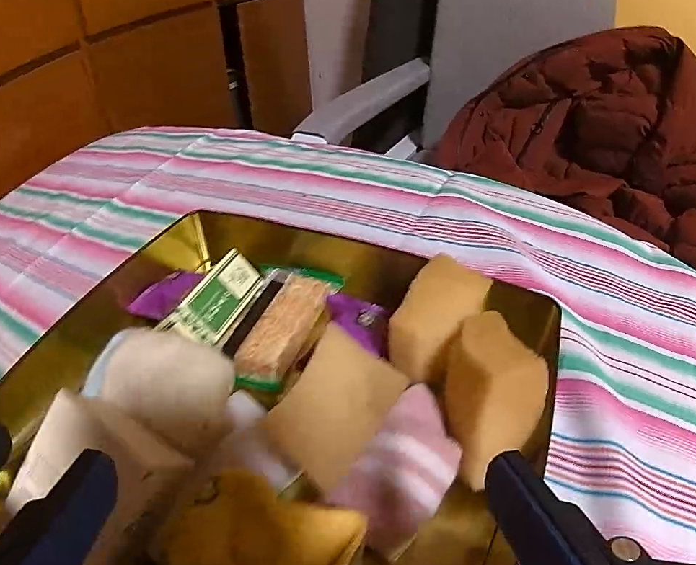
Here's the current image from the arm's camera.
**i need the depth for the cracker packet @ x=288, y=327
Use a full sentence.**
Measured from the camera, the cracker packet @ x=288, y=327 is 27.1 centimetres away.

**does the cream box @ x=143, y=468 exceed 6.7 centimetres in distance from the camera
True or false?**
True.

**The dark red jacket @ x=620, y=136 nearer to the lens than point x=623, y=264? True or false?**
False.

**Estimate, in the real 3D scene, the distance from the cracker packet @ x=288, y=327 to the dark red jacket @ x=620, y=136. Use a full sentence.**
The real-world distance between the cracker packet @ x=288, y=327 and the dark red jacket @ x=620, y=136 is approximately 72.1 centimetres.

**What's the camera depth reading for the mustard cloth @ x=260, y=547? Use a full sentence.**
The photo places the mustard cloth @ x=260, y=547 at a depth of 13.4 centimetres.

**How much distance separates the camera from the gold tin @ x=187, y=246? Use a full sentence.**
The gold tin @ x=187, y=246 has a depth from the camera of 33.3 centimetres.

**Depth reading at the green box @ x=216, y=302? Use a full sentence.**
The green box @ x=216, y=302 appears at a camera distance of 25.8 centimetres.

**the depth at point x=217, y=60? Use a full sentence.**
Seen from the camera, point x=217, y=60 lies at a depth of 97.7 centimetres.

